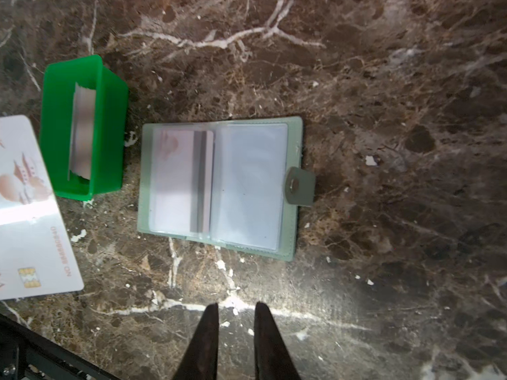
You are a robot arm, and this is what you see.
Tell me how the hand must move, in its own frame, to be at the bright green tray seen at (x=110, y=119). 12.5 centimetres to the left; 4.3 centimetres up; 17.6 centimetres forward
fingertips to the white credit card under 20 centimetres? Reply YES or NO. YES
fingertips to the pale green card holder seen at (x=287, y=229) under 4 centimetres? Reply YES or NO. NO
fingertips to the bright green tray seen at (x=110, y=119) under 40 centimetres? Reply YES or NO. YES
